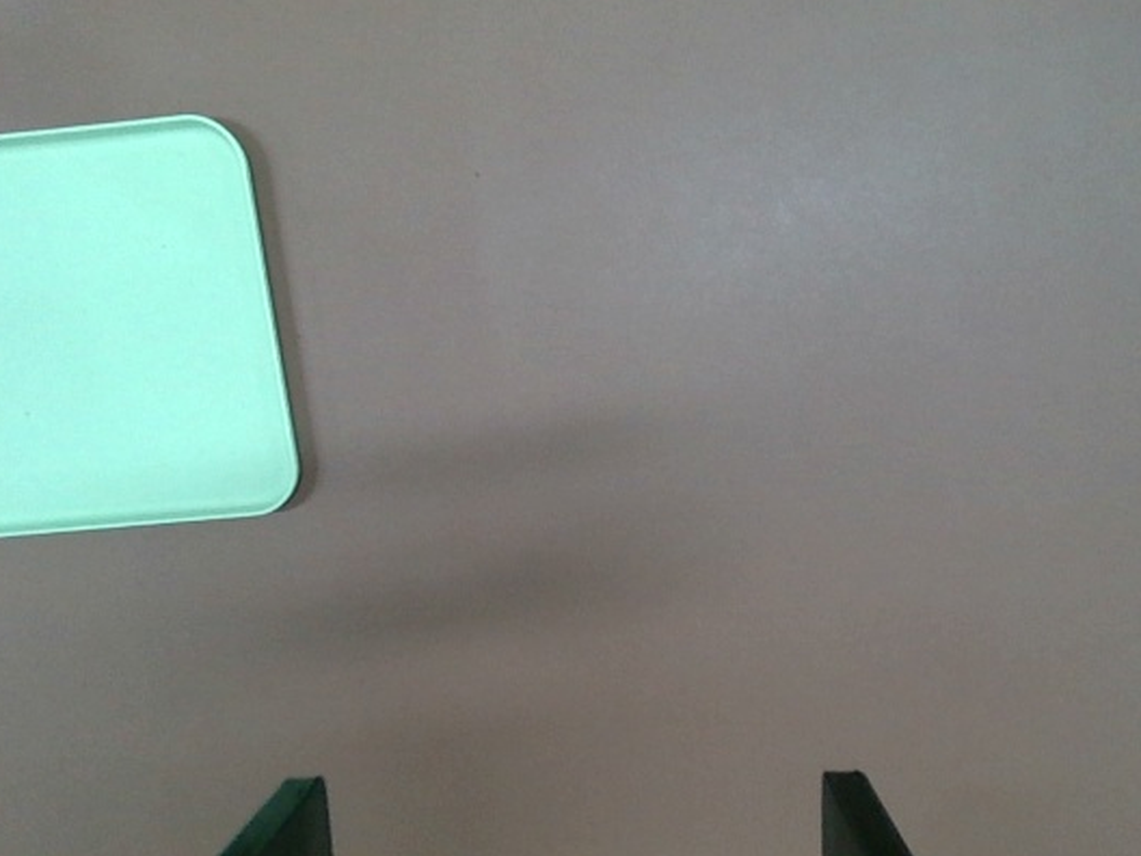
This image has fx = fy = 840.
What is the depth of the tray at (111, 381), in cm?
56.4
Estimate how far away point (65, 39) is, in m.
0.535
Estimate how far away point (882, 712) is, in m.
0.606
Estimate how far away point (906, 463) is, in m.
0.570
